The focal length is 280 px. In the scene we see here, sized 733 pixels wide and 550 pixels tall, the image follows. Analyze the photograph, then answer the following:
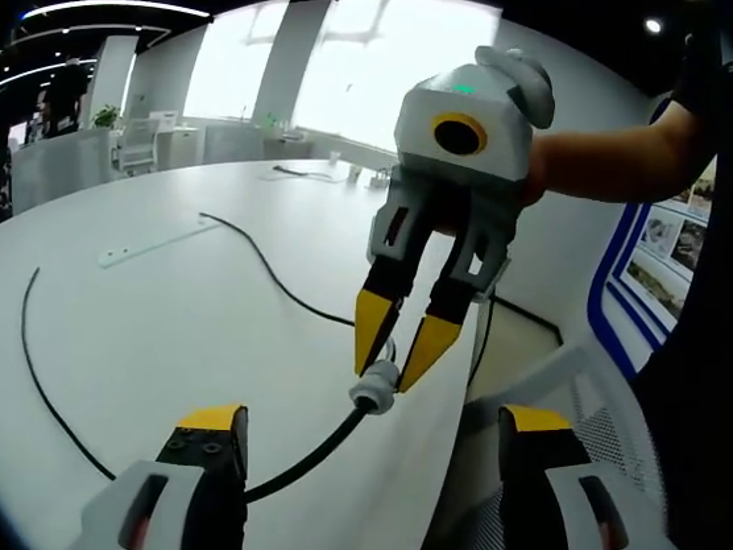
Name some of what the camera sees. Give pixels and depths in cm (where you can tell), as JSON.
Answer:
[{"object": "cable", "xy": [302, 462]}, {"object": "gland", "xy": [372, 392], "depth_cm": 13.4}]

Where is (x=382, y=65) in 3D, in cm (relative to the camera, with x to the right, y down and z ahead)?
(14.9, -207.7, 218.9)

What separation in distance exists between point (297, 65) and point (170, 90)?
3143mm

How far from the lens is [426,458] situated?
0.24 meters

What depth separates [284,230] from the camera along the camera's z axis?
63.2cm

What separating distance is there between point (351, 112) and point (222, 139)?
1389 mm

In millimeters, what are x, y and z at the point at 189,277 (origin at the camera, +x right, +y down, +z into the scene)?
(-281, 2, 379)

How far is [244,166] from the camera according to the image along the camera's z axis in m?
1.16

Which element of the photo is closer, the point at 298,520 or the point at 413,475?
the point at 298,520

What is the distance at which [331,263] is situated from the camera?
0.55 metres

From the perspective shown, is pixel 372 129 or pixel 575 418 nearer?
pixel 575 418

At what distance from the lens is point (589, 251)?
187.3cm

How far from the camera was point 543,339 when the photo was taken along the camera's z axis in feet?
7.09

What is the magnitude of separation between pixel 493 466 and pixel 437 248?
65.9 cm

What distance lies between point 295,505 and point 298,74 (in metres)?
3.52

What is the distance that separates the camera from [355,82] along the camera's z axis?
2.37 metres

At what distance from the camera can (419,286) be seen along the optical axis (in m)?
0.57

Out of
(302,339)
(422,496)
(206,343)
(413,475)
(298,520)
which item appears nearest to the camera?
(298,520)
